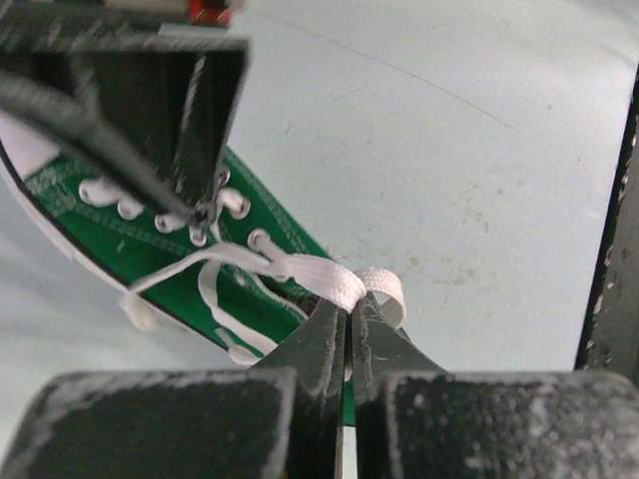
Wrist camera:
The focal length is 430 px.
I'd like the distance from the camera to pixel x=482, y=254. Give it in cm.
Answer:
I'd say 28 centimeters.
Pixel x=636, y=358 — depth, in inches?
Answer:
Maybe 12 inches.
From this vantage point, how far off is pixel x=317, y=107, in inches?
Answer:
It's roughly 10 inches from the lens.
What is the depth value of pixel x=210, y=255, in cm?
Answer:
Somewhere near 20 centimeters.
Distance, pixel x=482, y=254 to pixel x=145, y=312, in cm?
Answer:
Roughly 21 centimeters in a straight line.
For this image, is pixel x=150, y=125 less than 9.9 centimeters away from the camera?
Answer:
nope
